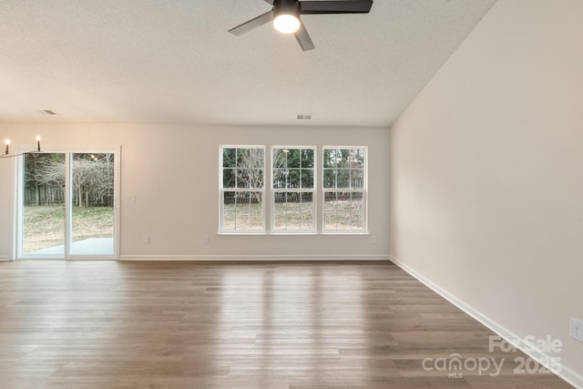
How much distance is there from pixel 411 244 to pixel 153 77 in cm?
423

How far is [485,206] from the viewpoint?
8.36 ft

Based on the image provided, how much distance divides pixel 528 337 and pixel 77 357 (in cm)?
339

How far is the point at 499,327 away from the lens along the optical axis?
92.4 inches

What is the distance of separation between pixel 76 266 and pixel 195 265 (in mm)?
1874

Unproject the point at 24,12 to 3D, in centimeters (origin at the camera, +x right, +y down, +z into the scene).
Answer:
(-246, -168, 250)

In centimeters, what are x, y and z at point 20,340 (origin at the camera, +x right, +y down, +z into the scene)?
(-222, 119, 222)

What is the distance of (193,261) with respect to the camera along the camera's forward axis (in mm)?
4707

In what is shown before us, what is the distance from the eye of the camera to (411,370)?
1861 mm

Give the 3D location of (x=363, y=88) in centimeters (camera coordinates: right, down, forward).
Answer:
(99, -144, 369)

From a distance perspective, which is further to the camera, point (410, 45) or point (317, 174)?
point (317, 174)

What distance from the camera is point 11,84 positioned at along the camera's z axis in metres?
3.55

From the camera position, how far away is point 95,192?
478 centimetres

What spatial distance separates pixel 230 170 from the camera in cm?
490

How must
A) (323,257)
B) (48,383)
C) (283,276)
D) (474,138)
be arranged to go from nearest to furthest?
(48,383) < (474,138) < (283,276) < (323,257)

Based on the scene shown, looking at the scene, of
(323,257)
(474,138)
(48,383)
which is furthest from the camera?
(323,257)

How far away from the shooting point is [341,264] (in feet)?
14.9

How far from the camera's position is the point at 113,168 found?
15.7 ft

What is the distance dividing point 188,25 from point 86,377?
3.02 m

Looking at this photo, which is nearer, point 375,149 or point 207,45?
point 207,45

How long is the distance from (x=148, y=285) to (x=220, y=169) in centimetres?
218

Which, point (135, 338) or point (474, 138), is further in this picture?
point (474, 138)

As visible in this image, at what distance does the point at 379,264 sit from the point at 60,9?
5029 mm
